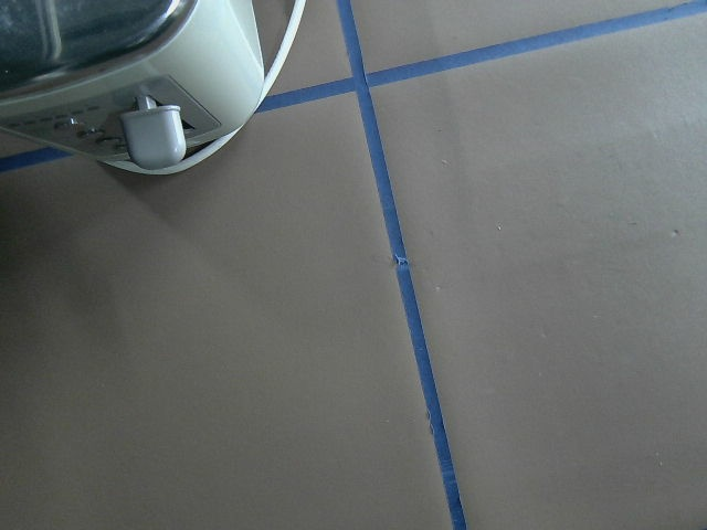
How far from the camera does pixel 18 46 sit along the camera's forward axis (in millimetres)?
196

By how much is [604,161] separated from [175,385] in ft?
1.184

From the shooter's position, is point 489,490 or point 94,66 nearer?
point 94,66

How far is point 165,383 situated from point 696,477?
16.28 inches

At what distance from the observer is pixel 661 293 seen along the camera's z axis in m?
0.387

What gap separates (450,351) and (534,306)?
72mm

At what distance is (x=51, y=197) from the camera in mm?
375

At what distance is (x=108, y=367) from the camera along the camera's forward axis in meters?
0.383

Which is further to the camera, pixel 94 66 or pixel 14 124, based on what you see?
pixel 14 124

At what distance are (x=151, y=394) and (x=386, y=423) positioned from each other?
0.177m

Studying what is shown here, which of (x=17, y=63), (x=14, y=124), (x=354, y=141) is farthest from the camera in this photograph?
(x=354, y=141)

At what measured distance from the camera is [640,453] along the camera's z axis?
39.3 centimetres

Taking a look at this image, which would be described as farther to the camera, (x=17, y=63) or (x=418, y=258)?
(x=418, y=258)

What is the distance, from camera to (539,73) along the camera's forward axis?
37.7cm

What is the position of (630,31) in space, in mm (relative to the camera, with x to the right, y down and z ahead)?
(203, -174, 376)

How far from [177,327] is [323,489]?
0.541 feet

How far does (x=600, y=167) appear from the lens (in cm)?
38.1

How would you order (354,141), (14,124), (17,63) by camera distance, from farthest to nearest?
(354,141)
(14,124)
(17,63)

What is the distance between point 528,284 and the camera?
0.385m

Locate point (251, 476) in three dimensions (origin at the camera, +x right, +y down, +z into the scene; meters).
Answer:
(-0.078, 0.158, 0.389)

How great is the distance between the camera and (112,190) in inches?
14.79

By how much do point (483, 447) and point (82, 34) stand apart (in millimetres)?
361

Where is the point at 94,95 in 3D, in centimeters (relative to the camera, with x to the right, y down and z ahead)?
(-11.2, -7.4, 22.1)
